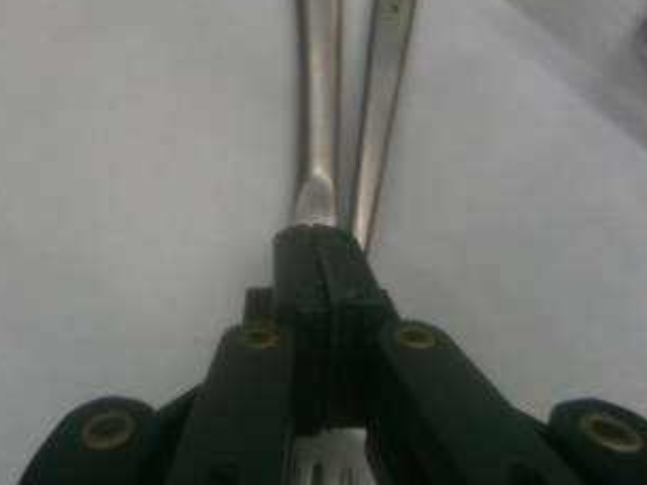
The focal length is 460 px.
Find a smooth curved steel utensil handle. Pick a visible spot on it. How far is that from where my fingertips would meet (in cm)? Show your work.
Where the fingertips would meet: at (306, 257), depth ≈ 11.2 cm
Smooth curved steel utensil handle: at (311, 207), depth ≈ 12.1 cm
Forward = object depth - fingertip depth = 12.1 - 11.2 = 0.9 cm
Right of the fingertips ≈ 0.2 cm
Down from the fingertips ≈ -1.2 cm
Straight-line distance = √(forward² + right² + down²) = √(0.9² + 0.2² + (-1.2)²) = 1.5 cm
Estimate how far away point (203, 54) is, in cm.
13.5
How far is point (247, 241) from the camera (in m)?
0.12
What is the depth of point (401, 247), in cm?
12.0
